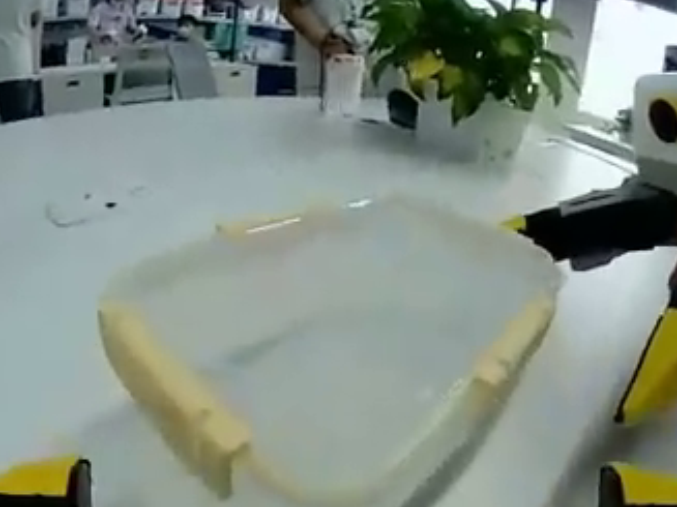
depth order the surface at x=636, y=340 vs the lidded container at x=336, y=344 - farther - The surface at x=636, y=340
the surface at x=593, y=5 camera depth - 418.9 centimetres
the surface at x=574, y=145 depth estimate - 138.9 centimetres
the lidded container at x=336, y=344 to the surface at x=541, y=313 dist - 11.9 centimetres
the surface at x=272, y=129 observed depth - 73.3 centimetres
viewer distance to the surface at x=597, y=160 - 116.1 centimetres
